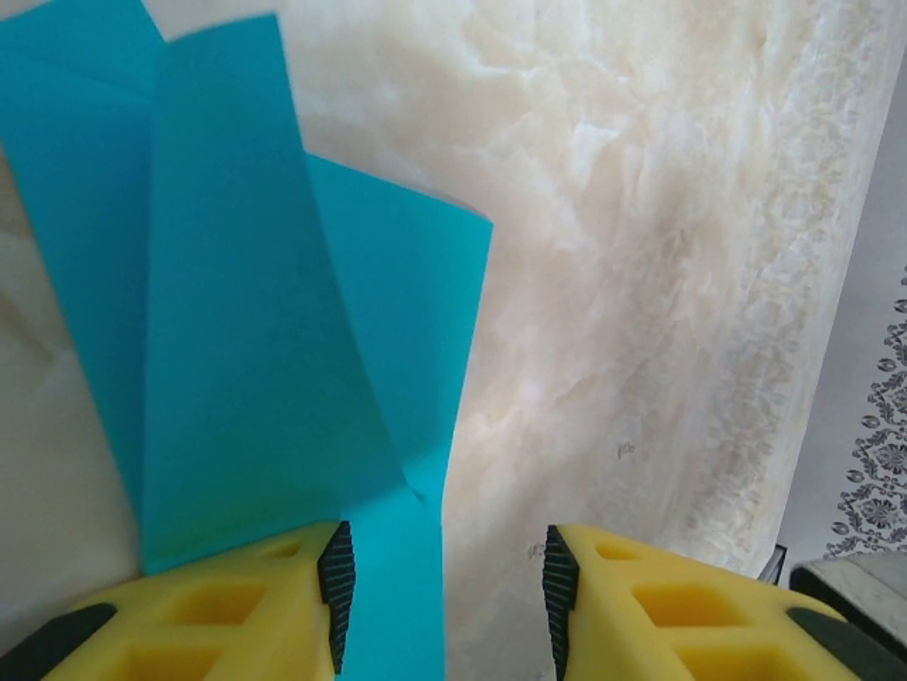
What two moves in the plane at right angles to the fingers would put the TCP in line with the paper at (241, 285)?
Shift 2.7 cm to the left and 4.8 cm up.

